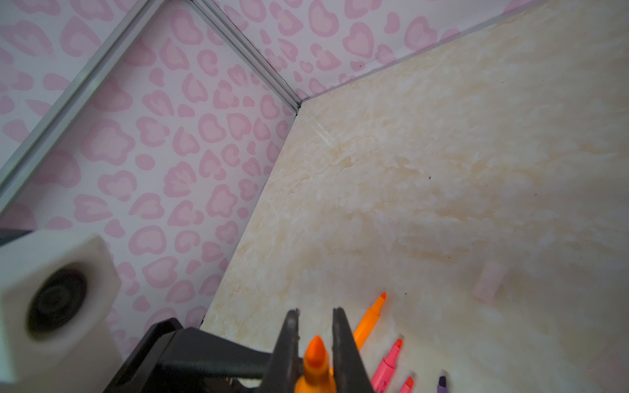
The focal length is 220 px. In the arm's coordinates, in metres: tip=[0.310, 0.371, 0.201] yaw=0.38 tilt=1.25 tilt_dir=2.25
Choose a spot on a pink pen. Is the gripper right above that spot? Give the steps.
Pink pen: at (383, 375)
Where the gripper would land: (447, 353)
Gap right in the picture ~ -0.063 m
Gap up in the picture ~ -0.014 m
Picture right, in the arm's axes = (cos(yaw), sin(yaw)) = (cos(0.38), sin(0.38)) = (0.929, 0.371)
Picture up, in the arm's axes = (-sin(yaw), cos(yaw)) = (-0.371, 0.929)
Move = gap right * picture right + gap up * picture up = -0.063 * (0.929, 0.371) + (-0.014) * (-0.371, 0.929) = (-0.053, -0.036) m
New position = tip + move = (0.310, 0.371) + (-0.053, -0.036) = (0.257, 0.335) m
Distance to move = sqrt((-0.053)**2 + (-0.036)**2) = 0.064 m
Lined up (within 0.02 m)? 0.064 >= 0.02, so no
